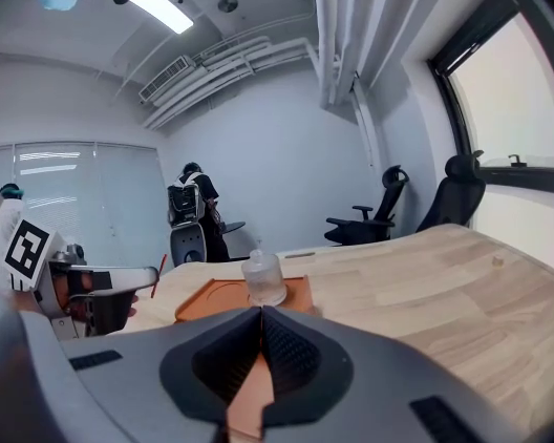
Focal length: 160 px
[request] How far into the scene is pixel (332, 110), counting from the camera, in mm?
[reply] 1783 mm
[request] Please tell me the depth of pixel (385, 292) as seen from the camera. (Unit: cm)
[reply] 29.6 cm
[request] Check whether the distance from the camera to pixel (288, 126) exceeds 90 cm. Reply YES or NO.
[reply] YES
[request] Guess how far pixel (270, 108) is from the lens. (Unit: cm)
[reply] 192.5 cm
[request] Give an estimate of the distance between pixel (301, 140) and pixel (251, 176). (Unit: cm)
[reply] 83.1 cm
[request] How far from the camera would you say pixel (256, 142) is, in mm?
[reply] 2052 mm
